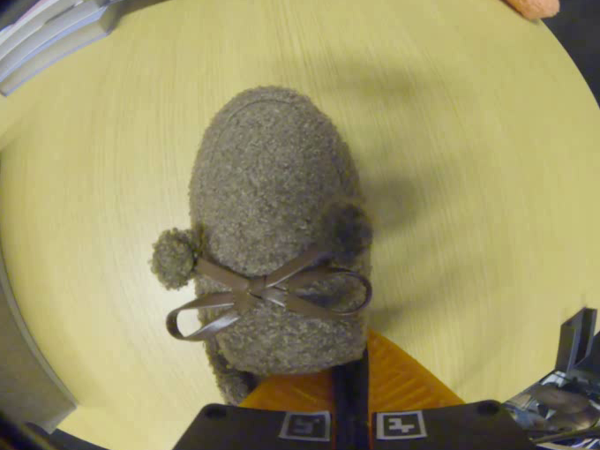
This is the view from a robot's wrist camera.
Can you estimate how far the wooden table at (487, 163) is from the point at (416, 420)?
Around 206 mm
Please report the distance between the lens and the point at (328, 26).
Around 187 mm
Does the camera see the wooden table at (487, 163) from a shorter distance than the fuzzy grey shoe at (275, 225)? Reply YES or NO.
NO
If you measured straight from the point at (575, 354) to the fuzzy grey shoe at (275, 225) with a ruler, what would you get?
Around 321 mm
